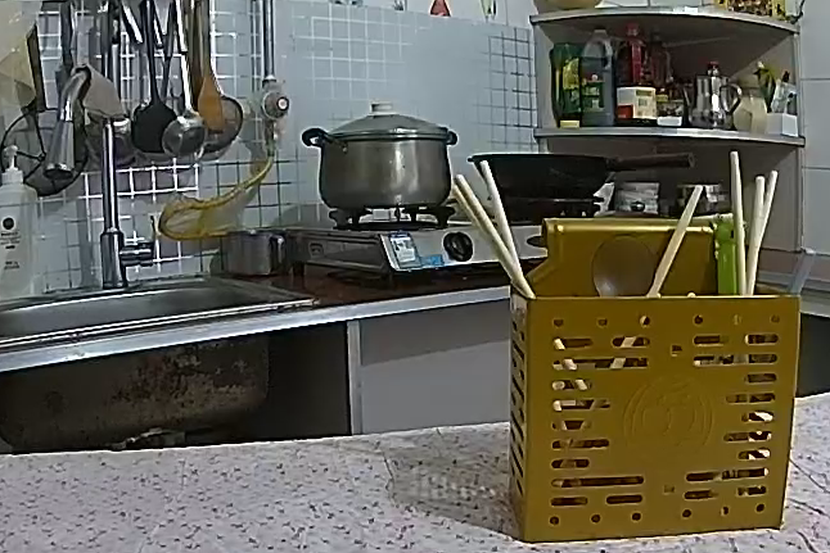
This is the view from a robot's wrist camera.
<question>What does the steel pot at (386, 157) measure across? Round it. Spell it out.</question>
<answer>twenty-three centimetres</answer>
